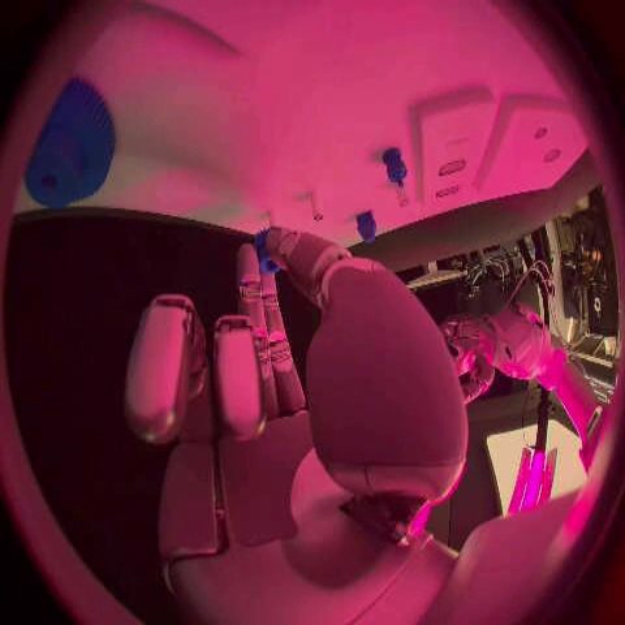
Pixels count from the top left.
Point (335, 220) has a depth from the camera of 19cm.
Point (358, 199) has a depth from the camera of 15cm.
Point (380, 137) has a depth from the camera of 8cm.
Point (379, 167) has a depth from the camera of 11cm.
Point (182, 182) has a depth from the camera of 9cm.
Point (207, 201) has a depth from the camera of 11cm.
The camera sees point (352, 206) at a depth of 16cm.
